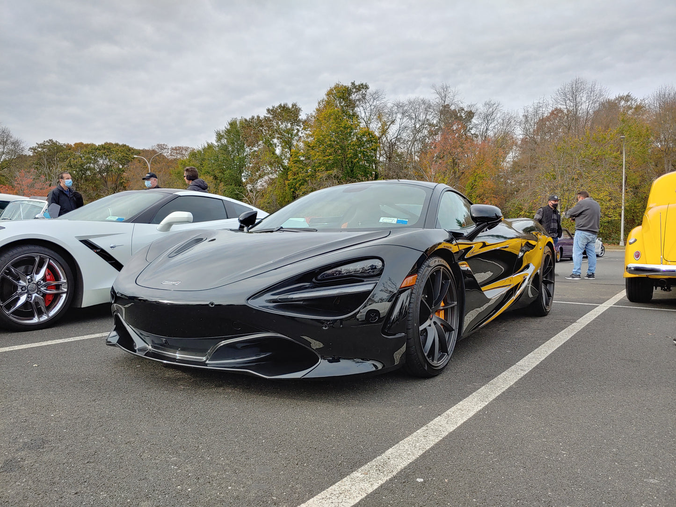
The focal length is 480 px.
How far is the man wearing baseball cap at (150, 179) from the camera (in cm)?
818.0
